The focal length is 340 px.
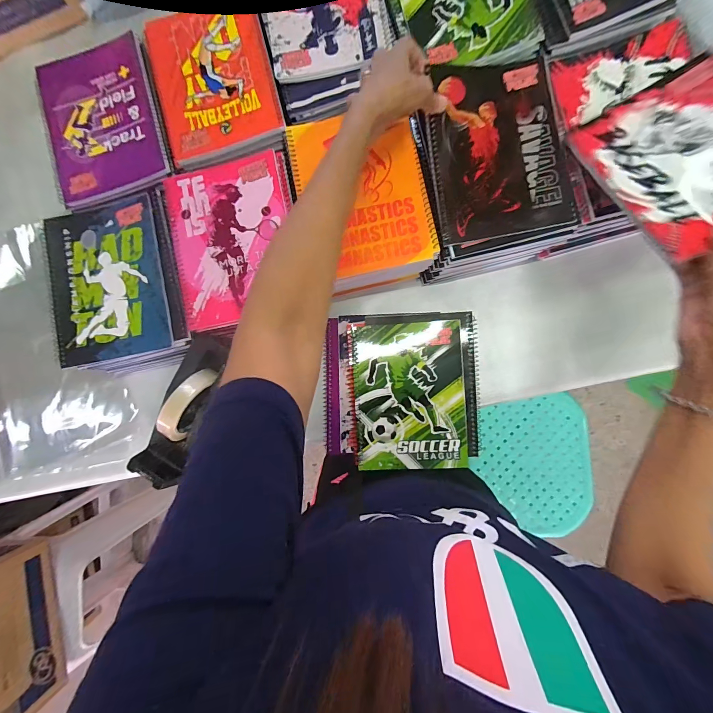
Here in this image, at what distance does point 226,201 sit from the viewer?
42.0 cm

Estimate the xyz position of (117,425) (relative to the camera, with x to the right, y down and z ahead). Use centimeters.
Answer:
(-35.7, 10.3, 50.8)

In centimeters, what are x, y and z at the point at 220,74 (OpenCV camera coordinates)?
(-17.1, -35.5, 42.8)

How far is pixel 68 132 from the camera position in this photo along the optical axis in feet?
1.43

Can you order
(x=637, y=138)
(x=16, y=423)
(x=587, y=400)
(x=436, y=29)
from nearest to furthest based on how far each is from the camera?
(x=637, y=138), (x=436, y=29), (x=16, y=423), (x=587, y=400)

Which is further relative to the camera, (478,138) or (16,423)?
(16,423)

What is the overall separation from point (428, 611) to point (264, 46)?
597 millimetres

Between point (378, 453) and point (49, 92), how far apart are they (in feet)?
2.09

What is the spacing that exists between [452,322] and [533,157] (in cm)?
20.8

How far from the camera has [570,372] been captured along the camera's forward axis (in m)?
0.47

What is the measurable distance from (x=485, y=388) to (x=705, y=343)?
225 mm

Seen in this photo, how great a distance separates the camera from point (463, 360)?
1.504 feet

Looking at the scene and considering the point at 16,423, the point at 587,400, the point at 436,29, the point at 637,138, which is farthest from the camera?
the point at 587,400

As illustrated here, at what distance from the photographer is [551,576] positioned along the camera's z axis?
24.9 centimetres

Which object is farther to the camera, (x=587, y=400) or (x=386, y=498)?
(x=587, y=400)

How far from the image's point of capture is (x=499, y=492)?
0.70m

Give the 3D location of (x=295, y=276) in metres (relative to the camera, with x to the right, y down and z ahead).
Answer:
(-0.046, -0.061, 0.258)

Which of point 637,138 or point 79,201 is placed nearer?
point 637,138

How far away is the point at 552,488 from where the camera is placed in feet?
2.31

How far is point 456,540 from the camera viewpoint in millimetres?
265

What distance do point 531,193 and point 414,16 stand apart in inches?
10.40

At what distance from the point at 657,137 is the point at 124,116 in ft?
2.02

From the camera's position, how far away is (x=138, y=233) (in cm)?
42.5
